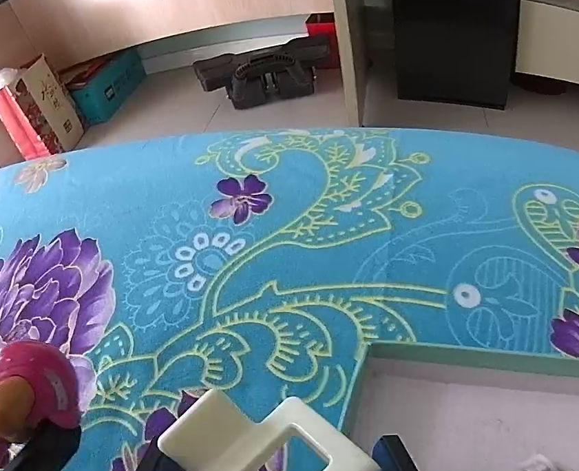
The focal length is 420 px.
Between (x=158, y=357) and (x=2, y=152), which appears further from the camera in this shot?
(x=2, y=152)

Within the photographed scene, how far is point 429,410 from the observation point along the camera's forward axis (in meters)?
0.175

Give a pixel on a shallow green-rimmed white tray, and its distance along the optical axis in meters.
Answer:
(577,377), 0.154 meters

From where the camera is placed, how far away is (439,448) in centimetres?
16.2

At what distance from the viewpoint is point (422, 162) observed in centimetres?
28.1

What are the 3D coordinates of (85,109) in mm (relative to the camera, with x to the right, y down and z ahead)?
(-726, -498, 1380)

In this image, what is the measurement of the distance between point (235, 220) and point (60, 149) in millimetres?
1293

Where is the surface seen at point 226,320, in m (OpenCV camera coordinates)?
(-0.035, 0.047, 0.228)

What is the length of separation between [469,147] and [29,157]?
1.432 metres

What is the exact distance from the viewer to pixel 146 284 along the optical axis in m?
0.257

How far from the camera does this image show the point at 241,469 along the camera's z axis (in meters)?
0.097

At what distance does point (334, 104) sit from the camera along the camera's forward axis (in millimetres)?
1173

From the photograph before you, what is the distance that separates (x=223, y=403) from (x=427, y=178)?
0.711 ft

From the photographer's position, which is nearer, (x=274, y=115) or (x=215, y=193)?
(x=215, y=193)

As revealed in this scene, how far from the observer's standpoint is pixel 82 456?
186mm

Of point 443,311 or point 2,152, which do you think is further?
point 2,152

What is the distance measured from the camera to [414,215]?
0.252 metres

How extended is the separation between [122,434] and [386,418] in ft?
0.452
